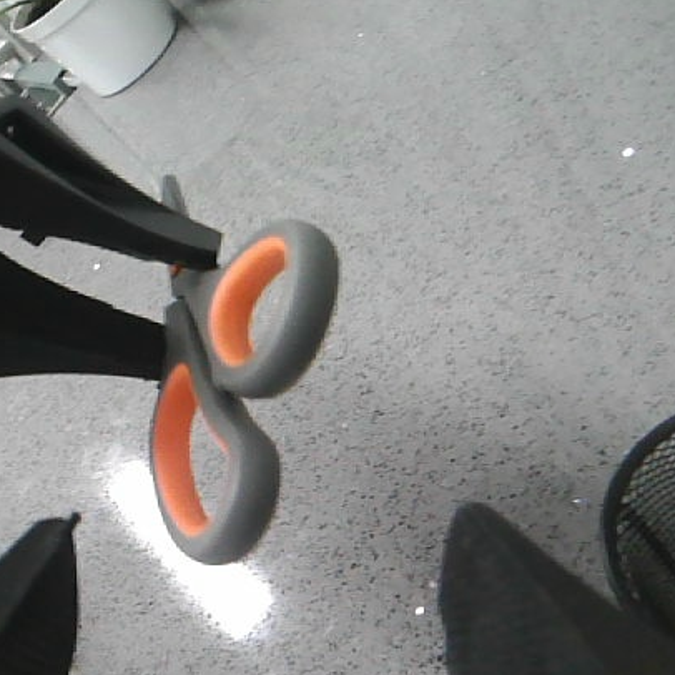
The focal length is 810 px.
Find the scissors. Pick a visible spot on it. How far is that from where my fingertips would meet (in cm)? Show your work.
Where the fingertips would meet: at (268, 569), depth ≈ 11.7 cm
Scissors: at (215, 366), depth ≈ 17.1 cm
Forward = object depth - fingertip depth = 17.1 - 11.7 = 5.4 cm
Right of the fingertips ≈ -1.1 cm
Down from the fingertips ≈ -2.8 cm
Straight-line distance = sqrt(forward^2 + right^2 + down^2) = sqrt(5.4^2 + (-1.1)^2 + (-2.8)^2) = 6.2 cm
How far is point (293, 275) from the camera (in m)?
0.15
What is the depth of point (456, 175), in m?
0.54
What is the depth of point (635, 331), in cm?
38.7
